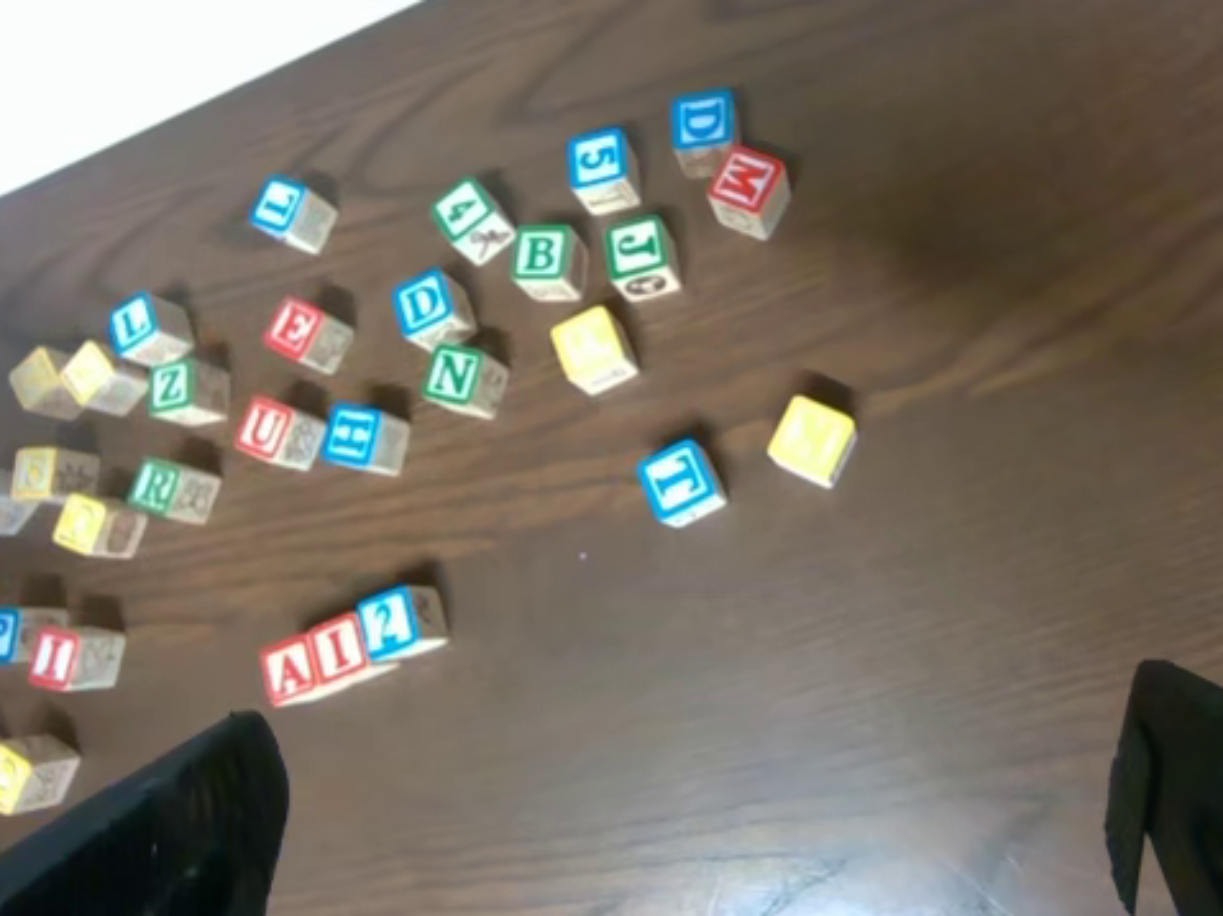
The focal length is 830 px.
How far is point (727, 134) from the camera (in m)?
0.41
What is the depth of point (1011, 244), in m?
0.40
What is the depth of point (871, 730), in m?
0.37
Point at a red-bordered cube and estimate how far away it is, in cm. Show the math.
Position in the image: (748, 193)
Endpoints: (732, 228), (767, 157)
Size in pixels = sqrt((767 - 732)^2 + (228 - 157)^2) = 79 px
True size: about 3.8 cm
Depth = focal length * true size / size in pixels = 830 * 3.8 / 79 = 39.9 cm
